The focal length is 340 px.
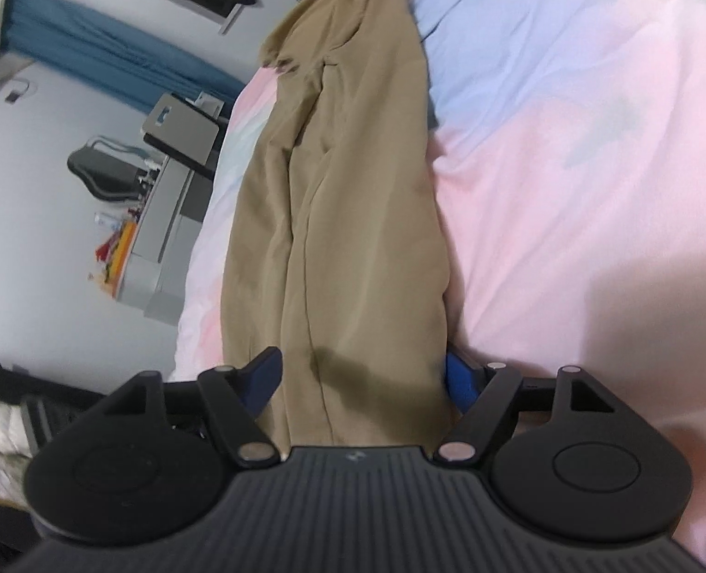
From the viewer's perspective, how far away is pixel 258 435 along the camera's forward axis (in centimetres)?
6.3

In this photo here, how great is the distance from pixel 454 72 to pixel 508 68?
44mm

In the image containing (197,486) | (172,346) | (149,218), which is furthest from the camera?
(172,346)

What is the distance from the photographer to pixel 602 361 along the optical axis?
10.4 centimetres

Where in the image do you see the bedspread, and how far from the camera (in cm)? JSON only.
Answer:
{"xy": [583, 170], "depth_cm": 11.8}

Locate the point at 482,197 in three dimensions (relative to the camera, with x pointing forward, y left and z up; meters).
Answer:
(0.160, -0.065, 0.044)

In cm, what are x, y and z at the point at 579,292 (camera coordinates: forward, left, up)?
(11.5, -9.0, -0.3)

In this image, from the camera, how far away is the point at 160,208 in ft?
4.006

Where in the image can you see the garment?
[348,193]

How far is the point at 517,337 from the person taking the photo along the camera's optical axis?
0.133 m

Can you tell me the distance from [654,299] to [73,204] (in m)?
1.935

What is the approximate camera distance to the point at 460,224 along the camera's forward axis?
0.550ft

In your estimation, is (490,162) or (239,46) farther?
(239,46)

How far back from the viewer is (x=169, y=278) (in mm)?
1195

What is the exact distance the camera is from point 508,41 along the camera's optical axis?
0.161 m

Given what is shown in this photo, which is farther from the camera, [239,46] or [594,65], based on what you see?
[239,46]

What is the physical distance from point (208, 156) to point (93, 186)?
2.108ft

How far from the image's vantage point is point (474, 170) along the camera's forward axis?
0.551 feet

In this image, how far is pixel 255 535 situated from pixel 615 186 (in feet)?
0.518
